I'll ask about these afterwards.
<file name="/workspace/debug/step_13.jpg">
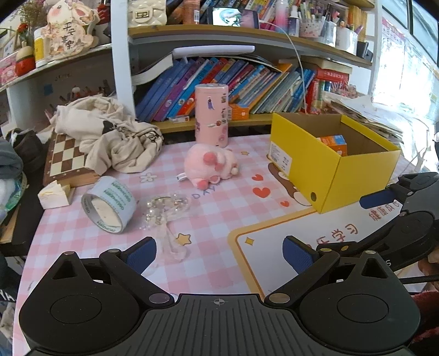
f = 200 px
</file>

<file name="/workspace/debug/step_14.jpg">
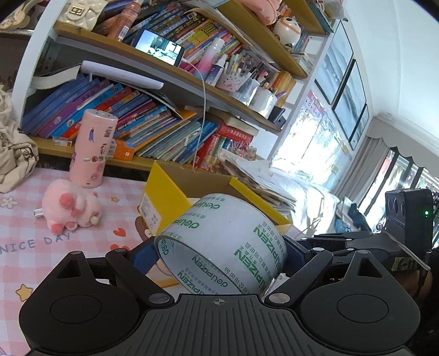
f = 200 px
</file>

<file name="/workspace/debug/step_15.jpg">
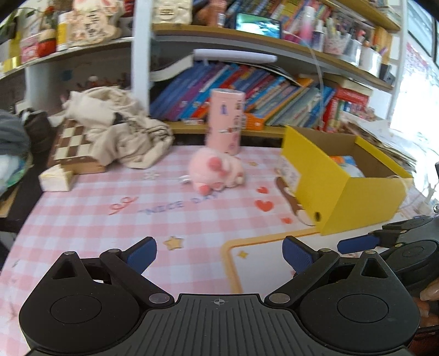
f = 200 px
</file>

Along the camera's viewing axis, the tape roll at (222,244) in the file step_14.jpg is 9.6 cm out.
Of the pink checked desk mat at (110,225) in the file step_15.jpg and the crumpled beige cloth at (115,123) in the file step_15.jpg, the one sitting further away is the crumpled beige cloth.
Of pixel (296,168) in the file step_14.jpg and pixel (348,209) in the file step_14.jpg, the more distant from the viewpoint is pixel (348,209) in the file step_14.jpg.
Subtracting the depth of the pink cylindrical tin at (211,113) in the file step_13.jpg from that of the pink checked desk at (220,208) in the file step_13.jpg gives -11.5 cm.
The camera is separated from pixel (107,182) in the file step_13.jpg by 26.6 cm.
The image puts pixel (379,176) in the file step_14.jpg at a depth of 302.4 cm.
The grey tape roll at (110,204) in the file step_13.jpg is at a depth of 24.8 cm.
